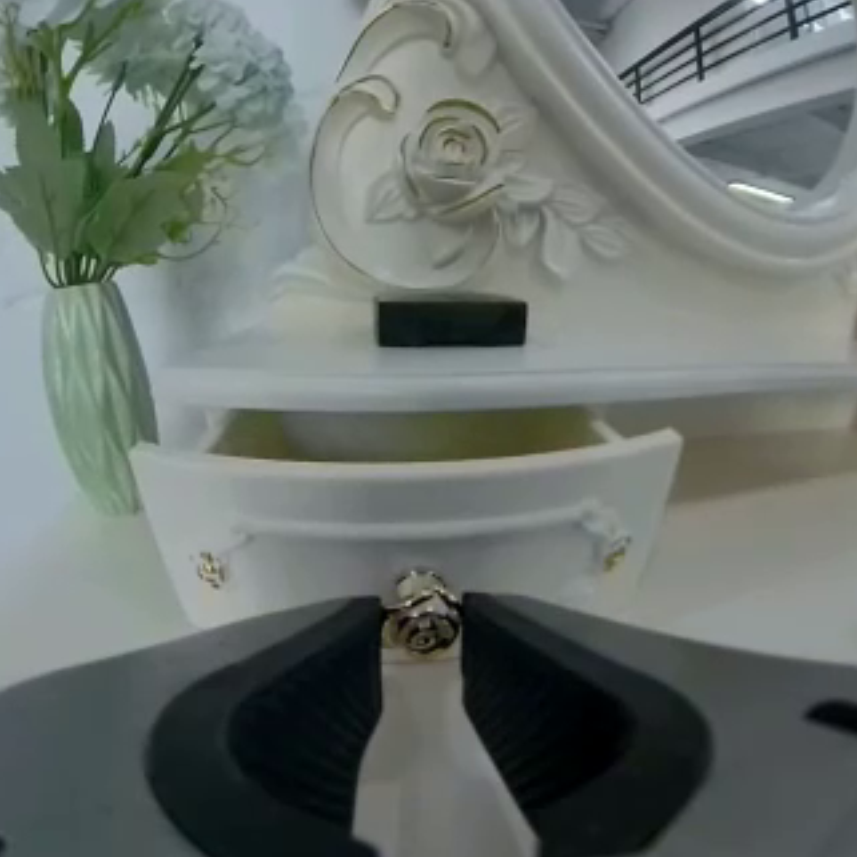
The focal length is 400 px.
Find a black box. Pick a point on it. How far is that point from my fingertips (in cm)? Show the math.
Where the fingertips would meet: pixel (442, 578), depth ≈ 11.0 cm
Black box: pixel (452, 324), depth ≈ 16.0 cm
Ahead = object depth − fingertip depth = 16.0 − 11.0 = 5.0 cm
Right of the fingertips ≈ 0.7 cm
Down from the fingertips ≈ -8.2 cm
Distance = √(ahead² + right² + down²) = √(5.0² + 0.7² + (-8.2)²) = 9.6 cm
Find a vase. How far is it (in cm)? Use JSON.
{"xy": [97, 399], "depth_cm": 16.4}
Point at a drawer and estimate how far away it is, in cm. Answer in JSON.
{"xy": [412, 511], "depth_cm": 10.6}
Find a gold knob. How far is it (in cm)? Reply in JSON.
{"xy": [417, 615], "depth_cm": 9.8}
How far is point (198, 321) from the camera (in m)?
0.27
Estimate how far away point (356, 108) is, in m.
0.20
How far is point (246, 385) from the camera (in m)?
0.12
